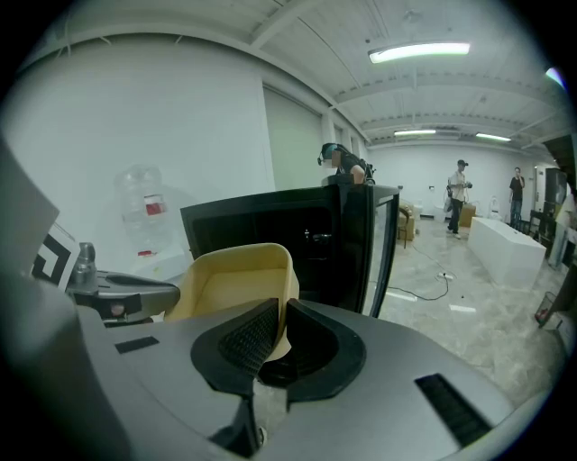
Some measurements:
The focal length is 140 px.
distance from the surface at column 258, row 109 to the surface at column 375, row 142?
~4.54 m
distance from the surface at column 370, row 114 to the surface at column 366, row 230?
~4.05 m
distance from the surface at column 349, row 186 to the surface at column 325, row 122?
~2.89 m
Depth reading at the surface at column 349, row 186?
~0.17 m
